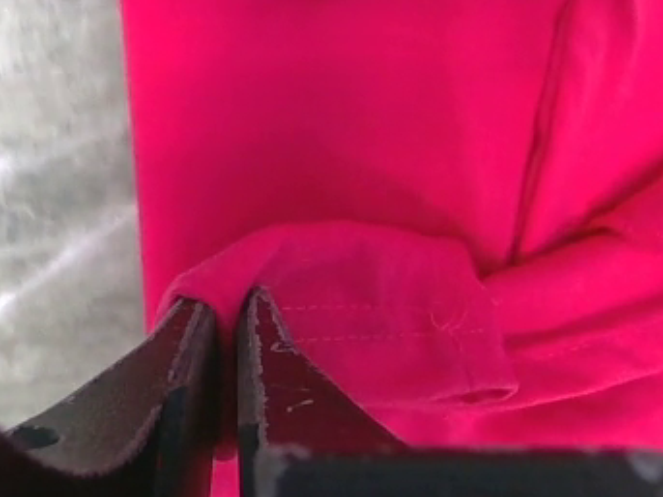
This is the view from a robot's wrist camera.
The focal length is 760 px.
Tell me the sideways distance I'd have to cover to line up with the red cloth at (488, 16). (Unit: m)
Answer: right 0.059
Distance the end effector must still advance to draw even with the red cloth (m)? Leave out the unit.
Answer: 0.068
